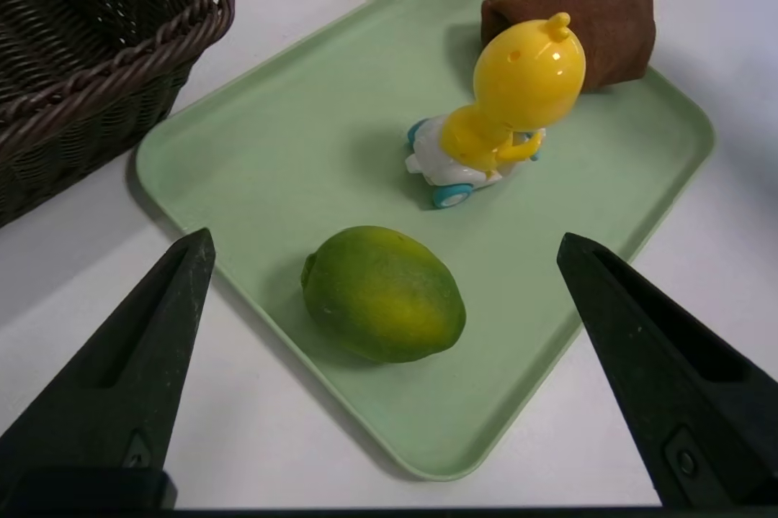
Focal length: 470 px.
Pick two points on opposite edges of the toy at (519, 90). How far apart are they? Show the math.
Real span: about 10.7 cm
Endpoints: (432, 185), (573, 33)
Span in the image = sqrt((573 - 432)^2 + (185 - 33)^2) = 207 px
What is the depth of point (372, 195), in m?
0.302
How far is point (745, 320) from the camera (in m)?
0.327
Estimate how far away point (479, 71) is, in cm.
24.0
